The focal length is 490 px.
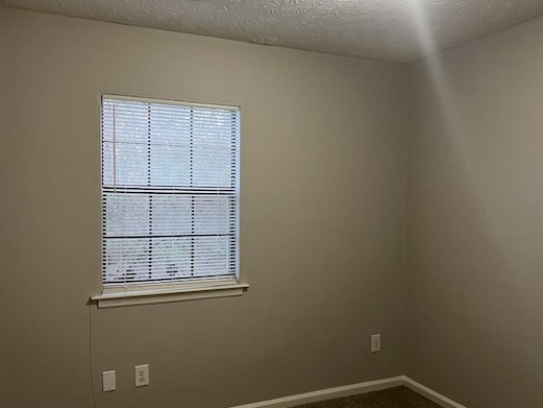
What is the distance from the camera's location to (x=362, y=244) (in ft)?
11.8

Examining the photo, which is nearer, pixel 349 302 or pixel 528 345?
pixel 528 345

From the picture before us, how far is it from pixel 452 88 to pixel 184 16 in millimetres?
1843

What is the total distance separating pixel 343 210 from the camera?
139 inches

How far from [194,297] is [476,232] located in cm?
187

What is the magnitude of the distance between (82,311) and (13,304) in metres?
0.37

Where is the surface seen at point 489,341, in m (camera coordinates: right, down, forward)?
(1.37, 0.87, 3.05)

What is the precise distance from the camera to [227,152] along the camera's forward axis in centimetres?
321

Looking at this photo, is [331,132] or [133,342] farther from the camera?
[331,132]

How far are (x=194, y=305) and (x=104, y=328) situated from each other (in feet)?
1.81

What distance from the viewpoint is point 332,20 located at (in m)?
2.79

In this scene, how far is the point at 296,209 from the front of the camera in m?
3.38

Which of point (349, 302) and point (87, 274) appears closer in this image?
point (87, 274)

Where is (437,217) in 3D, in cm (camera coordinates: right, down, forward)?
(118, 10, 344)

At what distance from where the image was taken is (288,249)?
3.36 metres

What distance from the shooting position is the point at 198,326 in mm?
3116

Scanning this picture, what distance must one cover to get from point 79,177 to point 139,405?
4.68ft

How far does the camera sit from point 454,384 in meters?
3.31

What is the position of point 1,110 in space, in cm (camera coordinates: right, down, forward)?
(-146, -51, 264)

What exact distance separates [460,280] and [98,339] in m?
2.34

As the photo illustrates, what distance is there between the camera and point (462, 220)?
3239 millimetres
